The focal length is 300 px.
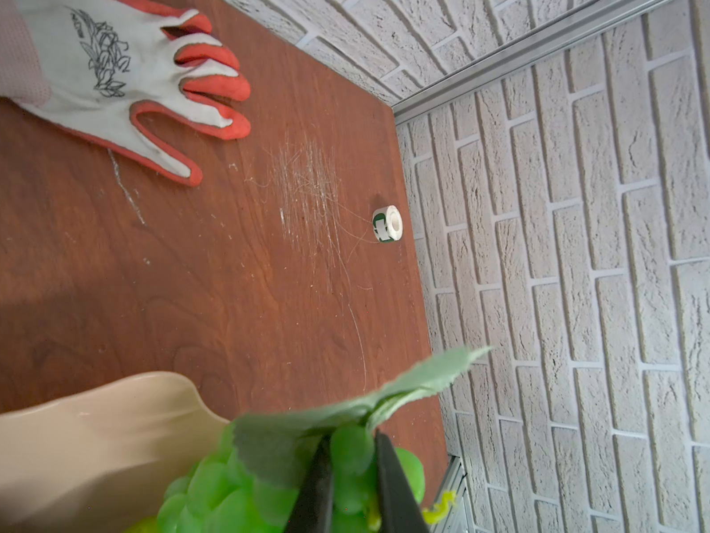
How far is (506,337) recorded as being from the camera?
59.1cm

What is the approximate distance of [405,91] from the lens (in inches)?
22.98

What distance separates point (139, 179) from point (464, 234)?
547mm

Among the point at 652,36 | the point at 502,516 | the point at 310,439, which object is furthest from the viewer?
the point at 502,516

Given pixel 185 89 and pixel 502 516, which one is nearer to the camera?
pixel 185 89

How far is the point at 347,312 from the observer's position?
1.314 ft

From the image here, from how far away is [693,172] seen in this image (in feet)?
1.38

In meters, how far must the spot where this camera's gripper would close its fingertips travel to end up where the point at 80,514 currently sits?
0.19

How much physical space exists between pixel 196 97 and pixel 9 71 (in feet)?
0.35

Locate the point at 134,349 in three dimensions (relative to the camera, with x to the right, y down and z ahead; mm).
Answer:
(-153, 54, 207)

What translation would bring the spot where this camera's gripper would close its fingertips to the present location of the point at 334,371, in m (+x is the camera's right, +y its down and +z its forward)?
(-0.026, 0.069, 0.272)

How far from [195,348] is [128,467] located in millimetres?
80

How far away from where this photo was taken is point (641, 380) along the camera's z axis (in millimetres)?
478

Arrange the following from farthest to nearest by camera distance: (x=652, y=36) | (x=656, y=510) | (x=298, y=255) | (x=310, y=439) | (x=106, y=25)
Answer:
(x=656, y=510) > (x=652, y=36) > (x=298, y=255) > (x=106, y=25) > (x=310, y=439)

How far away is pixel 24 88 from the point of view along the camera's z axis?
0.576ft

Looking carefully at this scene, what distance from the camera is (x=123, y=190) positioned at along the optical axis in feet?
0.70

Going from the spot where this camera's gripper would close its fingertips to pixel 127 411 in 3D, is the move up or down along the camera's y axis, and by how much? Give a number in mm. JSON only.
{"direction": "down", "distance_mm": 29}

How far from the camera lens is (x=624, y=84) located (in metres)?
0.45

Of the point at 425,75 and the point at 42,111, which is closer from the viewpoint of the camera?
the point at 42,111

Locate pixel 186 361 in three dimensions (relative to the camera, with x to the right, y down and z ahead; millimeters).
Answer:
(-132, 70, 233)

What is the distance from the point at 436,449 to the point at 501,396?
0.17 meters

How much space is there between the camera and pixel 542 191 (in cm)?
52.7

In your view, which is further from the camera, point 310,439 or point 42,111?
point 42,111

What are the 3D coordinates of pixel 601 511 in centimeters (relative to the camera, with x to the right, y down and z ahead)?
(45.5, 42.3, 53.5)

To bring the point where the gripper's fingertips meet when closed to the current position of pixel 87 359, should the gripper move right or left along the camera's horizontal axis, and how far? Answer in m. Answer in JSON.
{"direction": "left", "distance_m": 0.169}

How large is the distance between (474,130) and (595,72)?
0.19 metres

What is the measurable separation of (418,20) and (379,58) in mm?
75
